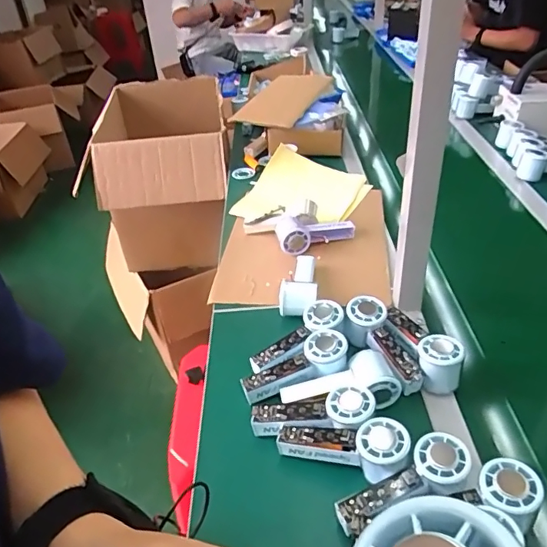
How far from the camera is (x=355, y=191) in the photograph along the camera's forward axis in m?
1.10

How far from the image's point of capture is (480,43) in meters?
1.89

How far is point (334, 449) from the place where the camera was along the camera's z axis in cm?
55.6

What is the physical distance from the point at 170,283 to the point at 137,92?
662mm

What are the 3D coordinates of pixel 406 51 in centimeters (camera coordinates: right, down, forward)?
(51.6, -86.1, 189.0)

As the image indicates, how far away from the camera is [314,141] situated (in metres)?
1.21

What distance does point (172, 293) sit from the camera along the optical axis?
4.591 ft

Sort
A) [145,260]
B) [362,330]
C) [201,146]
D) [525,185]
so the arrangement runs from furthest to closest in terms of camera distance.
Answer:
[145,260], [201,146], [525,185], [362,330]

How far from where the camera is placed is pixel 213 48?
2.61 meters

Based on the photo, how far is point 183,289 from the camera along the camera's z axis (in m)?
1.38

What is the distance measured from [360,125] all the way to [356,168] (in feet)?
4.07

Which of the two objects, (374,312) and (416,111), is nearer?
(416,111)

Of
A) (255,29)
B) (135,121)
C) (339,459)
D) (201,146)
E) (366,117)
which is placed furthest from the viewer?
(366,117)

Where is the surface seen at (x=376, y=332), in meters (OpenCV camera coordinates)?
(0.144, 0.082, 0.679)

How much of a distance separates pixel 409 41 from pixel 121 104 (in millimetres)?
1110

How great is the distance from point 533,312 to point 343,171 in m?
0.52

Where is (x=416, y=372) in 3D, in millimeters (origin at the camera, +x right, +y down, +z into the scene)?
(187, 129, 637)

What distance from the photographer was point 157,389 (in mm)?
1684

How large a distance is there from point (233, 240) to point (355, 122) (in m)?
1.59

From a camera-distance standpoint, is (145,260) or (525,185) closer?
(525,185)

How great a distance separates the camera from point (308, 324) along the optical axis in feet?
2.29

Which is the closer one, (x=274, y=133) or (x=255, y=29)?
(x=274, y=133)

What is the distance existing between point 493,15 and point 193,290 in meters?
1.65
